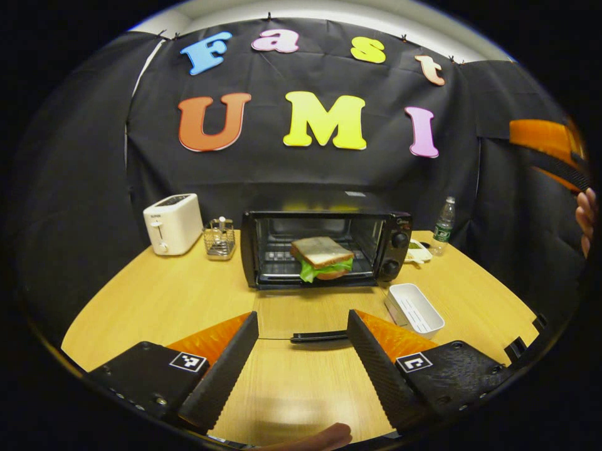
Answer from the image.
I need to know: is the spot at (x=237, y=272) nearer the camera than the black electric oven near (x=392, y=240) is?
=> No.
